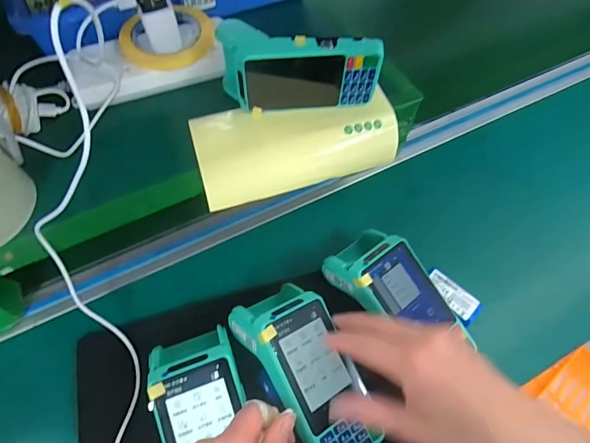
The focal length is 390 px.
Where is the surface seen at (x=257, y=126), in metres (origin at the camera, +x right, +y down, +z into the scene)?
(-0.041, -0.104, 0.433)

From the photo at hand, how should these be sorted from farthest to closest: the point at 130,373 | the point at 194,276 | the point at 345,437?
the point at 194,276
the point at 130,373
the point at 345,437

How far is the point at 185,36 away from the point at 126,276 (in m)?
0.287

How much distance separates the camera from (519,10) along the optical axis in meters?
1.705

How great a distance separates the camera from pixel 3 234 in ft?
1.185

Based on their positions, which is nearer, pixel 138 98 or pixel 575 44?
pixel 138 98

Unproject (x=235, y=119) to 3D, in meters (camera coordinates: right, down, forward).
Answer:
(-0.066, -0.111, 0.431)

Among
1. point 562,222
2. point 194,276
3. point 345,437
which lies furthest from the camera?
point 562,222

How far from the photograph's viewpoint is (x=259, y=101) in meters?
0.636

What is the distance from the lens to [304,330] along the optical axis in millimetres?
373

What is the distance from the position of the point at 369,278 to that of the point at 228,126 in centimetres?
22.0

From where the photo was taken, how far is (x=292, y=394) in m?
0.339

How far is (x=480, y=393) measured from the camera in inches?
11.38

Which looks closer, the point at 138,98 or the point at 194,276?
the point at 138,98

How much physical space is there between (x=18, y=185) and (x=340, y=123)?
1.072 feet

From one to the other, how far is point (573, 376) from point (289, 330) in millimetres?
608

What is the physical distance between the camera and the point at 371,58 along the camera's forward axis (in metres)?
0.393

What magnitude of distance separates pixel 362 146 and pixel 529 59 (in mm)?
1781

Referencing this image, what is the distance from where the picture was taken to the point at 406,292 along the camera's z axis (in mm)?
403

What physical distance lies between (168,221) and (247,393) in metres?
0.231

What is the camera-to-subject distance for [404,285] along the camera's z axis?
1.327 feet

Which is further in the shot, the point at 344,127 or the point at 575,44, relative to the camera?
the point at 575,44

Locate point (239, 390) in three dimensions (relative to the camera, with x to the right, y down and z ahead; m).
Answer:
(-0.050, 0.152, 0.354)
